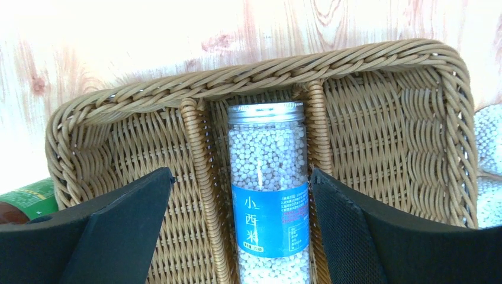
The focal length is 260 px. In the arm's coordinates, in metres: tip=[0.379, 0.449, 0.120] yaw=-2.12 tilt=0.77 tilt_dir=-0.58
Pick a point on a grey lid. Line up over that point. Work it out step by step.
Grey lid: pixel (279, 112)
Where the gripper would land: (238, 163)
Error right in the picture ≈ 0.027 m
Error up in the picture ≈ 0.036 m
Picture right, in the arm's axes = (cos(yaw), sin(yaw)) = (cos(-2.12), sin(-2.12)) = (-0.522, -0.853)
Picture up, in the arm's axes = (-sin(yaw), cos(yaw)) = (0.853, -0.522)
Move = error right × picture right + error up × picture up = 0.027 × (-0.522, -0.853) + 0.036 × (0.853, -0.522) = (0.017, -0.042) m
Goal = tip + move = (0.379, 0.449) + (0.017, -0.042) = (0.396, 0.407) m
Length of the move = √(0.017² + (-0.042)²) = 0.045 m
Lined up before the move (within 0.02 m)? 0.045 ≥ 0.02, so no
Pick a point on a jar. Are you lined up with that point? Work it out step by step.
Jar: pixel (267, 137)
Where the gripper would land: (238, 163)
Error right in the picture ≈ 0.019 m
Error up in the picture ≈ 0.020 m
Picture right, in the arm's axes = (cos(yaw), sin(yaw)) = (cos(-2.12), sin(-2.12)) = (-0.522, -0.853)
Picture up, in the arm's axes = (-sin(yaw), cos(yaw)) = (0.853, -0.522)
Move = error right × picture right + error up × picture up = 0.019 × (-0.522, -0.853) + 0.020 × (0.853, -0.522) = (0.007, -0.027) m
Goal = tip + move = (0.379, 0.449) + (0.007, -0.027) = (0.386, 0.422) m
Length of the move = √(0.007² + (-0.027)²) = 0.028 m
Lined up (within 0.02 m)? 0.028 ≥ 0.02, so no
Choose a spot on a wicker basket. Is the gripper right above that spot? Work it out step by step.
Wicker basket: pixel (384, 92)
Where the gripper would land: (238, 163)
Error right in the picture ≈ 0.125 m
Error up in the picture ≈ 0.056 m
Picture right, in the arm's axes = (cos(yaw), sin(yaw)) = (cos(-2.12), sin(-2.12)) = (-0.522, -0.853)
Picture up, in the arm's axes = (-sin(yaw), cos(yaw)) = (0.853, -0.522)
Move = error right × picture right + error up × picture up = 0.125 × (-0.522, -0.853) + 0.056 × (0.853, -0.522) = (-0.017, -0.136) m
Goal = tip + move = (0.379, 0.449) + (-0.017, -0.136) = (0.362, 0.313) m
Length of the move = √((-0.017)² + (-0.136)²) = 0.137 m
Lined up (within 0.02 m)? 0.137 ≥ 0.02, so no
